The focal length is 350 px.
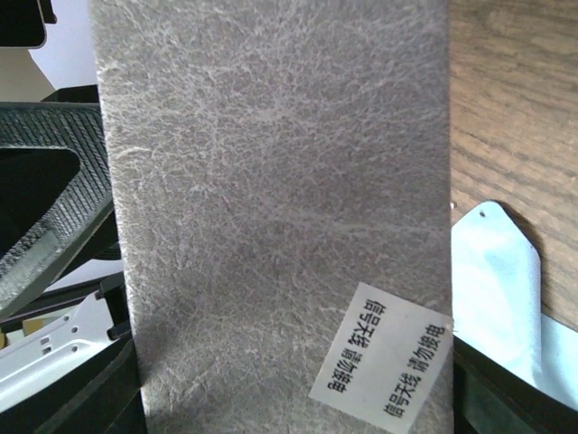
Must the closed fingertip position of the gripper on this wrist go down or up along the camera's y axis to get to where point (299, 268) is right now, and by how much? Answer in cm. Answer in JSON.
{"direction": "up", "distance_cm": 2.5}

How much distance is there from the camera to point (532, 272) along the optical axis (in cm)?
17.2

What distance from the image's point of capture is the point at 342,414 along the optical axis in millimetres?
73

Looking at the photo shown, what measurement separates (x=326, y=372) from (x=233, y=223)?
0.04 m

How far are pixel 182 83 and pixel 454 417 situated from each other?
8.7 cm

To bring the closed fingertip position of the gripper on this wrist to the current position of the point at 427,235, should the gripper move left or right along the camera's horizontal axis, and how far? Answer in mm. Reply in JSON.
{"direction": "right", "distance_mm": 25}

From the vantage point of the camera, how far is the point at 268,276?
0.07 meters

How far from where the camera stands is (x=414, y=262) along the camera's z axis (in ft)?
0.22

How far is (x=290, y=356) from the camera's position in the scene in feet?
0.24

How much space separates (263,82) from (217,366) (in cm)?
5.7

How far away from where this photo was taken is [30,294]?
10.6 centimetres

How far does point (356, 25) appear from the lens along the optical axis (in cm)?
6.2

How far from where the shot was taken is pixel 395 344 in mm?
69

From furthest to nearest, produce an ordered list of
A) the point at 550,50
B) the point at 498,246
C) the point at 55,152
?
the point at 498,246 → the point at 550,50 → the point at 55,152

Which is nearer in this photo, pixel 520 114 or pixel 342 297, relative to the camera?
pixel 342 297

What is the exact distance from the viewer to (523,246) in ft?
0.57

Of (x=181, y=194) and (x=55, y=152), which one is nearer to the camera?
(x=181, y=194)

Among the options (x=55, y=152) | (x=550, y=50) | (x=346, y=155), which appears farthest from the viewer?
(x=550, y=50)

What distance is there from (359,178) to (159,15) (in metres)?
0.05

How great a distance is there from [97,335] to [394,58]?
384mm

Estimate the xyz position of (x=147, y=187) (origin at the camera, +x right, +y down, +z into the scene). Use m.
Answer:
(-0.027, -0.006, 0.068)

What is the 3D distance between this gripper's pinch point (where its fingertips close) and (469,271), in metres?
0.15

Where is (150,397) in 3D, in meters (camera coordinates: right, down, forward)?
(-0.029, 0.038, 0.074)

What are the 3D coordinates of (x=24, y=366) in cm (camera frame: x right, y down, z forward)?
(-25.5, 14.5, 33.9)

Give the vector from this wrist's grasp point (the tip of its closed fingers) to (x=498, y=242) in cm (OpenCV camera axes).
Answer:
(10.9, -2.1, 8.8)

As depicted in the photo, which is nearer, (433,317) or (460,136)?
(433,317)
